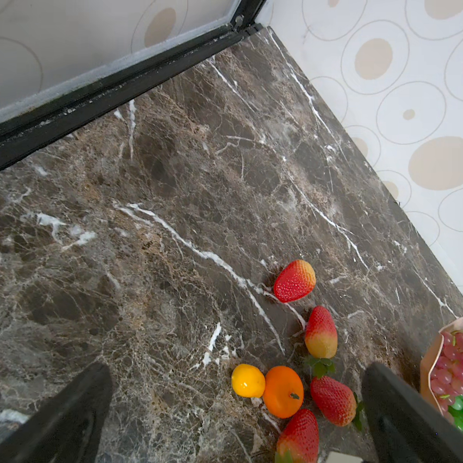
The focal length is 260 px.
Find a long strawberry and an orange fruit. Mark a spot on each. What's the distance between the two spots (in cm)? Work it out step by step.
Long strawberry: at (296, 447), depth ≈ 24.5 cm
Orange fruit: at (283, 386), depth ≈ 25.5 cm
Difference in the image plane ≈ 4.9 cm
Depth difference = 25.5 − 24.5 = 1.0 cm
Straight-line distance = √(difference in the image plane² + depth difference²) = √(4.9² + 1.0²) = 5.0 cm
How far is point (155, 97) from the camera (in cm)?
30.2
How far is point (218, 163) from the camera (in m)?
0.325
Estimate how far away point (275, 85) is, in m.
0.434
